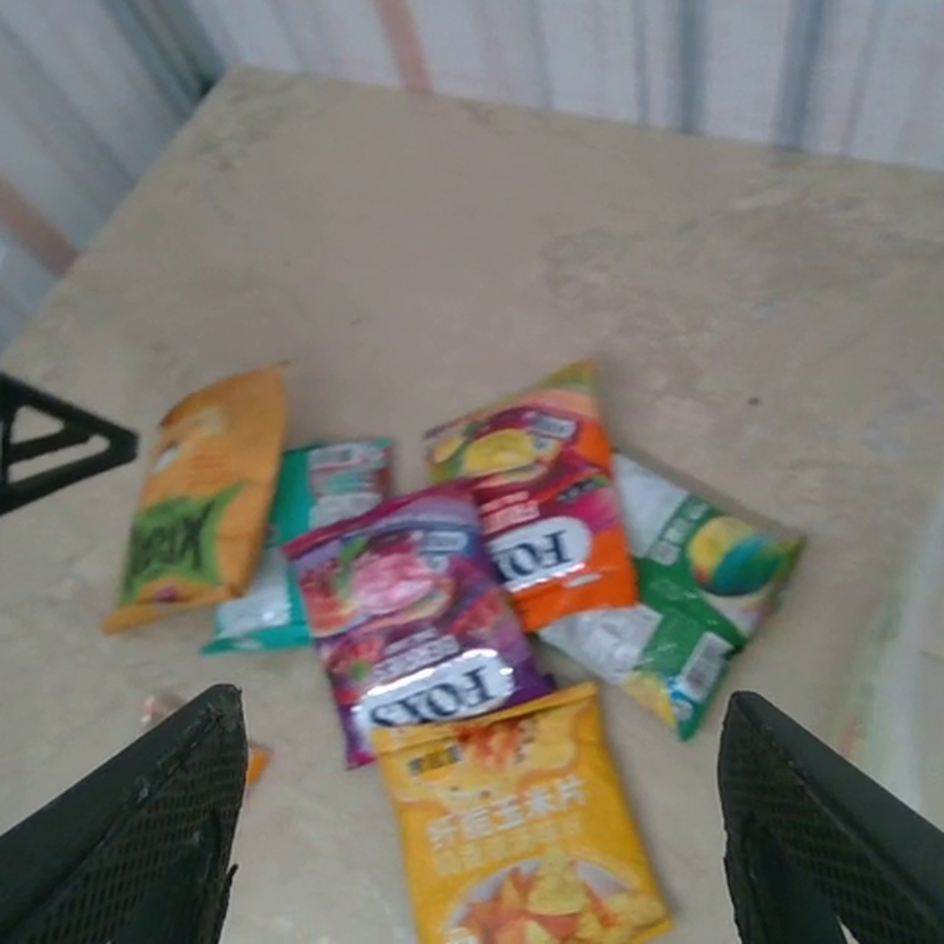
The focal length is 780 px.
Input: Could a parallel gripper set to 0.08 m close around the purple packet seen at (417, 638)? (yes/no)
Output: no
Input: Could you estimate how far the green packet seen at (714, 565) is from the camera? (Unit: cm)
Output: 44.0 cm
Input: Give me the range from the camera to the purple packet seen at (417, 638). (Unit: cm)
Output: 45.3 cm
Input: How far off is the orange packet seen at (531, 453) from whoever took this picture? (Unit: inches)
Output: 19.4 in
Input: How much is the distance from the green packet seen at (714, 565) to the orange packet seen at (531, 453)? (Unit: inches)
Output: 5.1 in
